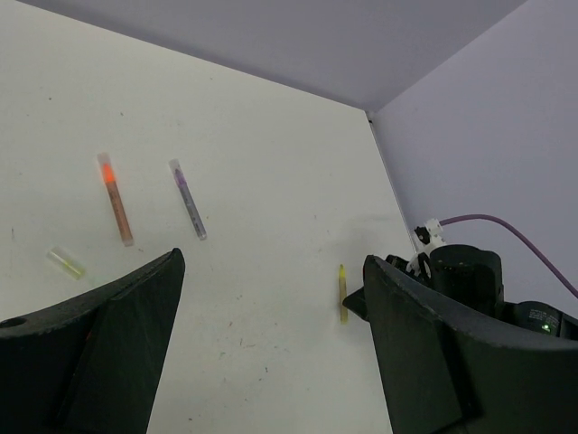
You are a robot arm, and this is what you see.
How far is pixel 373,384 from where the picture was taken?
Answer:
580 millimetres
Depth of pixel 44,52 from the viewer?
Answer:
446 millimetres
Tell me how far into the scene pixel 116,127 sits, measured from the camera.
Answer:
469 millimetres
